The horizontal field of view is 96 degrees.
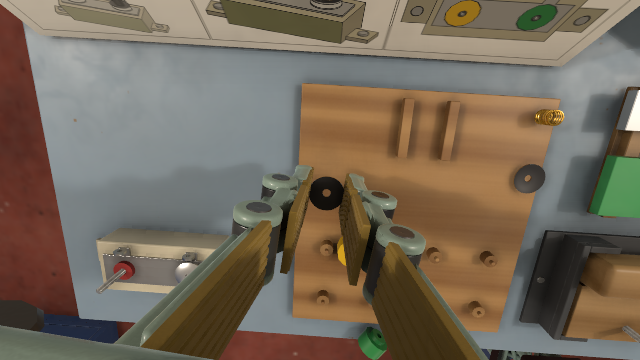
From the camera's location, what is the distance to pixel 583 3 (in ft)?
0.577

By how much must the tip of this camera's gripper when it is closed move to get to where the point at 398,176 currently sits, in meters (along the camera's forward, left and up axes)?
(0.057, -0.065, 0.017)

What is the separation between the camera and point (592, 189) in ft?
0.860

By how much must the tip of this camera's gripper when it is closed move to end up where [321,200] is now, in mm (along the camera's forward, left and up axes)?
(16, 3, -1)

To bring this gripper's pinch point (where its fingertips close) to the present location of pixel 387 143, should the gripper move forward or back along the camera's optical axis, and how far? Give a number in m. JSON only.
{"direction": "forward", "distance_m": 0.050}

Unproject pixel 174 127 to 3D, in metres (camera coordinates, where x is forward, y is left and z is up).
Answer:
(0.259, 0.129, 0.047)

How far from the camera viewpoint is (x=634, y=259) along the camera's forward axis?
244mm

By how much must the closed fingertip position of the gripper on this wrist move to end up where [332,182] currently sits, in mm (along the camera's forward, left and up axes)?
(12, -5, 12)

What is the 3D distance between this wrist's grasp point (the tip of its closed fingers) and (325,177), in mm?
19

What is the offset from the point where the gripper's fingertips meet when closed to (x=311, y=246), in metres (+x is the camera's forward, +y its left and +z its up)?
(0.078, 0.012, -0.049)

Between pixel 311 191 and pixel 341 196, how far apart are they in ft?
0.073

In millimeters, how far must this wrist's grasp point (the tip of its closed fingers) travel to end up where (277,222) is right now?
81

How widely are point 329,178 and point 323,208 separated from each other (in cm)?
2.3

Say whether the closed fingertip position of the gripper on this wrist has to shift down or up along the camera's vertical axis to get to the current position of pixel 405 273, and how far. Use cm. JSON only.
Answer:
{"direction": "down", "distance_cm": 1.8}

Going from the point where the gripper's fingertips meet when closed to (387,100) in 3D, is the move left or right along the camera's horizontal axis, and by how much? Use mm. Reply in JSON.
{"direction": "right", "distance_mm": 51}

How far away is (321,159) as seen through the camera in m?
0.255

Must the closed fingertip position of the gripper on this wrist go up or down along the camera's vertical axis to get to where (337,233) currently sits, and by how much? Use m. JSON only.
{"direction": "down", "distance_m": 0.036}

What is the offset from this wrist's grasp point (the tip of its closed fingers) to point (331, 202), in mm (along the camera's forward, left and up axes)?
(16, -4, -3)

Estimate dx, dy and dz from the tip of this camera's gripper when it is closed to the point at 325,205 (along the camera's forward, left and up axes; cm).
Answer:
(1.7, 0.0, -0.5)

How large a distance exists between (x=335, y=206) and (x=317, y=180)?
24 millimetres
